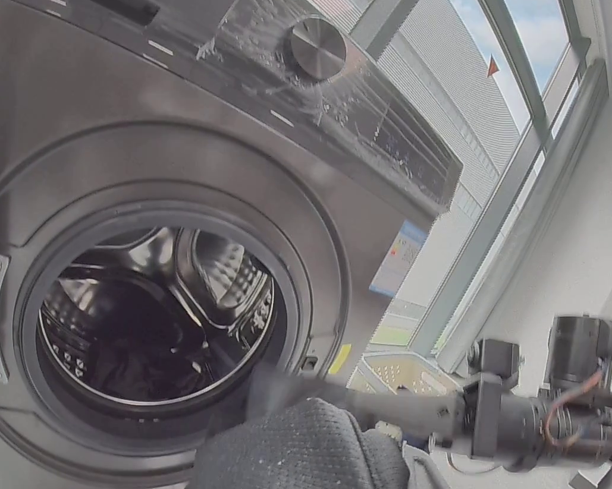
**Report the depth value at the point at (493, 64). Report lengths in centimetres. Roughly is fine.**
140 centimetres

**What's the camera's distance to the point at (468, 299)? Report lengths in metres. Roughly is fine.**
1.99 metres

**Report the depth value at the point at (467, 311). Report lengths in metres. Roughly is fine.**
1.97 metres

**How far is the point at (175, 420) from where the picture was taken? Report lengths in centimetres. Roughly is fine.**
40 centimetres

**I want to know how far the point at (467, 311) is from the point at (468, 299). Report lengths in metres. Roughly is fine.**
0.09 metres

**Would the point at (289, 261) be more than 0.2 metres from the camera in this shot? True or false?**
True

